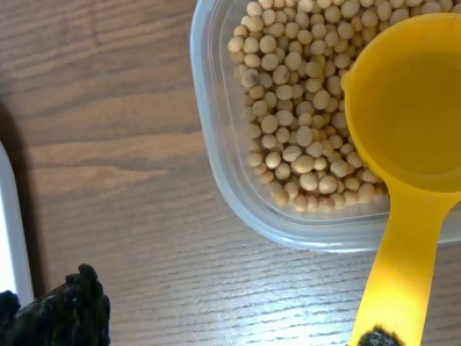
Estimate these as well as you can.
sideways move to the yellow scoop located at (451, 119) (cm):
6.6 right
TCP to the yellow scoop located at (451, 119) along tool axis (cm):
6.7
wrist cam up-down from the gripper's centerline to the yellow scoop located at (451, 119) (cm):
2.5 up
